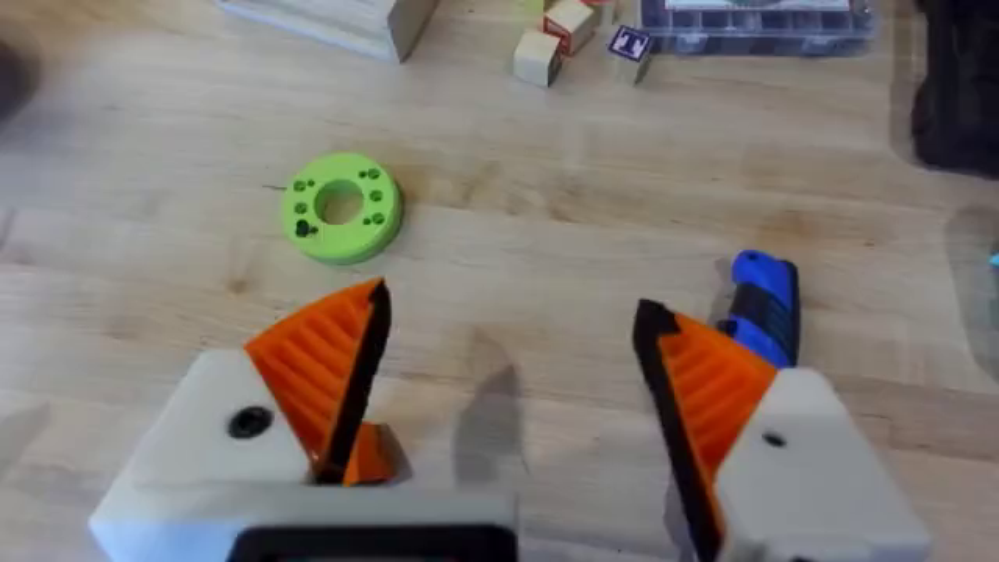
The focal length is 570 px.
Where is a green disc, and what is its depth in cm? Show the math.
Pixel: (345, 177)
Edge pixels: (283, 208), (401, 208)
Apparent span = 401 − 283 = 118 px
True span ≈ 8.9 cm
Depth = focal length × true span / apparent span = 570 × 8.9 / 118 = 43.0 cm
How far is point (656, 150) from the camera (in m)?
0.459
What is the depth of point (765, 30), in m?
0.457
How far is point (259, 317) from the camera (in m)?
0.425
